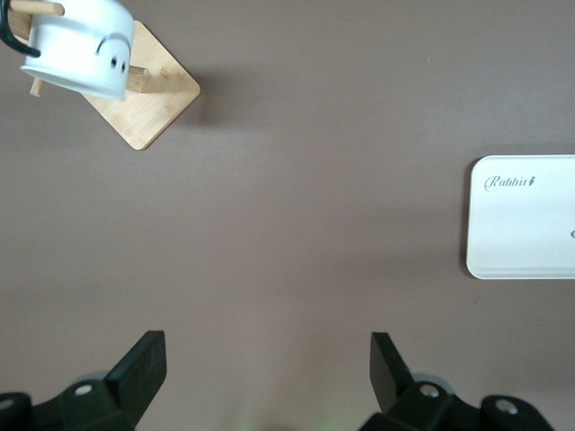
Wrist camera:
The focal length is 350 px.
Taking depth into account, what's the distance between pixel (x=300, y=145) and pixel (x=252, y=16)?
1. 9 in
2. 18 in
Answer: 1
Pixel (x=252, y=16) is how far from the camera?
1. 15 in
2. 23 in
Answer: 2
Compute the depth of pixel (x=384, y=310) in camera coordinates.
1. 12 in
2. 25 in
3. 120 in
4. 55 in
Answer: 2
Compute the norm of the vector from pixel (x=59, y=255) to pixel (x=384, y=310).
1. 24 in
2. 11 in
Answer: 1
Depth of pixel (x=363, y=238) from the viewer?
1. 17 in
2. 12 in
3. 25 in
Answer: 3
